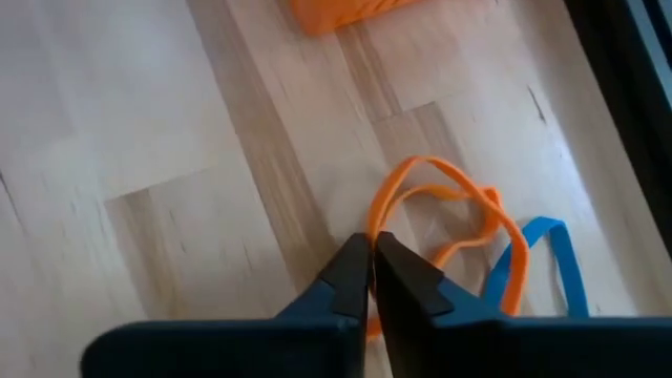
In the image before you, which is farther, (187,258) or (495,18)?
(495,18)

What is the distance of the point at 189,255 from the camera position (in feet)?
0.344

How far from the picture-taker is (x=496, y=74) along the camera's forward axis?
0.130 m

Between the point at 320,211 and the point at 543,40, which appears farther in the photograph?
the point at 543,40

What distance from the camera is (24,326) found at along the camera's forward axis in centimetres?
9.5

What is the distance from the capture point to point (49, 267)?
98 mm

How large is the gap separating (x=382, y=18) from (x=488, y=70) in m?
0.045

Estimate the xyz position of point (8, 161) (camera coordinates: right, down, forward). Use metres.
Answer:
(-0.097, -0.008, 0.098)

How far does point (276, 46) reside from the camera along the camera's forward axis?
116 millimetres

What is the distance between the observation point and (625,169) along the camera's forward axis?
0.448ft

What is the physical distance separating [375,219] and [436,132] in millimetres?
42

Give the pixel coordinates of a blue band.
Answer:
(568, 265)

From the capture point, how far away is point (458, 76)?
0.128m

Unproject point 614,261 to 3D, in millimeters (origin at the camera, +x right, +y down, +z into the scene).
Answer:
(106, 29, 132)

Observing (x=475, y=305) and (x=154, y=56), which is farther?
(x=154, y=56)

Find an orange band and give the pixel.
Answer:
[441,214]

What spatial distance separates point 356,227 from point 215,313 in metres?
0.052

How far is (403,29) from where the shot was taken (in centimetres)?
12.5

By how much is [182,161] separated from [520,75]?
0.419 ft
